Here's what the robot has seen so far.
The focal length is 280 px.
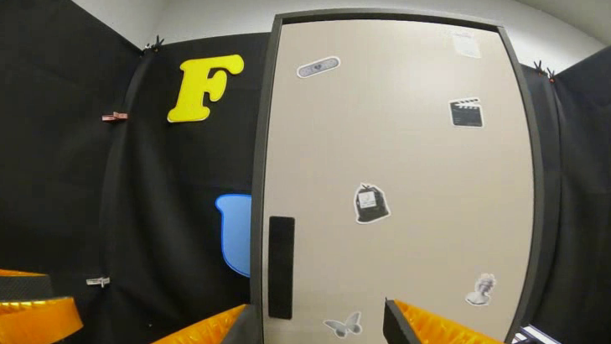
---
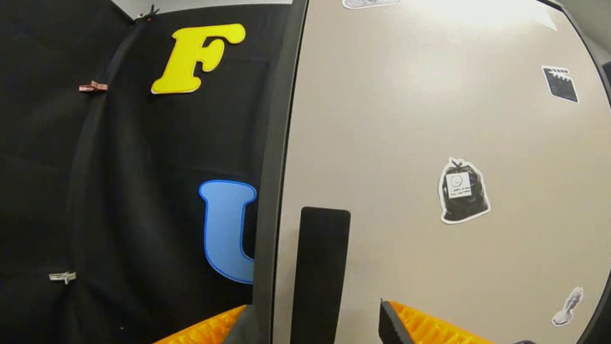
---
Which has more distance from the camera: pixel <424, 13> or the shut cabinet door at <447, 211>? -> Pixel <424, 13> is further.
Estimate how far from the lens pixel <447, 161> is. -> 18.4 centimeters or so.
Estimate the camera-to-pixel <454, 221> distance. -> 17.6 centimeters, roughly.
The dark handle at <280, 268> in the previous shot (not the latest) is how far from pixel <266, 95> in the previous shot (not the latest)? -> Around 27.1 centimeters, point to point.
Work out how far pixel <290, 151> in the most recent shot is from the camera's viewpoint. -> 20.7 centimeters, roughly.
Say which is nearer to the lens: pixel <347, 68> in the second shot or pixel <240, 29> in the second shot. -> It's pixel <347, 68> in the second shot.
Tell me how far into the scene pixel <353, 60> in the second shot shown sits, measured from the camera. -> 21.1 centimeters from the camera.
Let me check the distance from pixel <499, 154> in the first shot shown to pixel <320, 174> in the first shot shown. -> 24.0 centimeters or so.
